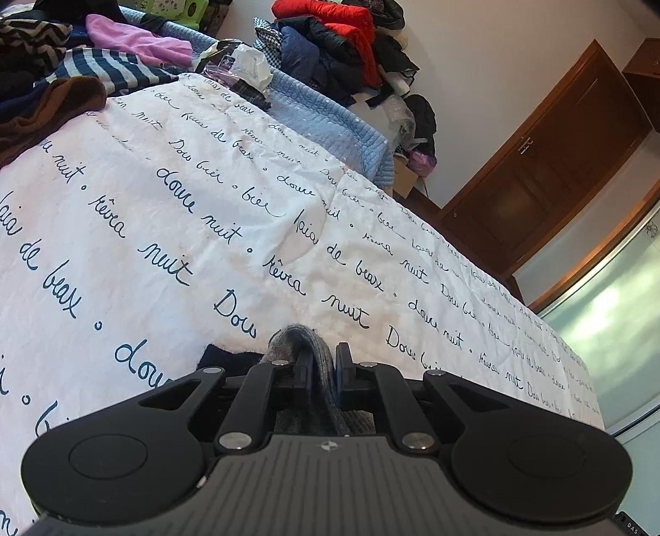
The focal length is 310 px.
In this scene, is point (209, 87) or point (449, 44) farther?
point (449, 44)

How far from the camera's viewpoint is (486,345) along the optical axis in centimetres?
36.2

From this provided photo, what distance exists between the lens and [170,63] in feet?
1.559

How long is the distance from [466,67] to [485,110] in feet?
1.119

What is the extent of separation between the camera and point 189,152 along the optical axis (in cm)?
27.8

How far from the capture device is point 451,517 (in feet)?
0.122

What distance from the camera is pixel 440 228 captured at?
2.261 m

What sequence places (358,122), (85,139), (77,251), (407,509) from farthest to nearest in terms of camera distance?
1. (358,122)
2. (85,139)
3. (77,251)
4. (407,509)

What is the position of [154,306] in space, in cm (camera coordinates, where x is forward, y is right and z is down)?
(16.7, -10.6, 2.3)

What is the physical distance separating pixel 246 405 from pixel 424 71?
2.248 m

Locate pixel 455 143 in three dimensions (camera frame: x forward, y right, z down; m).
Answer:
(1.988, 0.898, -0.900)

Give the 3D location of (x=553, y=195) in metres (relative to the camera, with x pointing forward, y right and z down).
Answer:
(1.972, 1.780, -0.593)

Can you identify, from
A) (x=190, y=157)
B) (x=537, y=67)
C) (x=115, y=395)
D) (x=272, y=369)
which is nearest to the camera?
(x=272, y=369)

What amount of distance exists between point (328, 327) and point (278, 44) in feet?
4.705

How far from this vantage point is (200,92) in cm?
37.9

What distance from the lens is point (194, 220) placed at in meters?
0.230

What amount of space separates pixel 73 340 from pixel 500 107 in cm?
240.6

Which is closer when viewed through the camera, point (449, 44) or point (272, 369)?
point (272, 369)

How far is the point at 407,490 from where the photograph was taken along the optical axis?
45 millimetres

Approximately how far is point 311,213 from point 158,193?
155 mm

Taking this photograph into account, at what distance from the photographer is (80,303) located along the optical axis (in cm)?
13.8

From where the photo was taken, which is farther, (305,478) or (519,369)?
(519,369)

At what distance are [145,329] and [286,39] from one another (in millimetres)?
1490
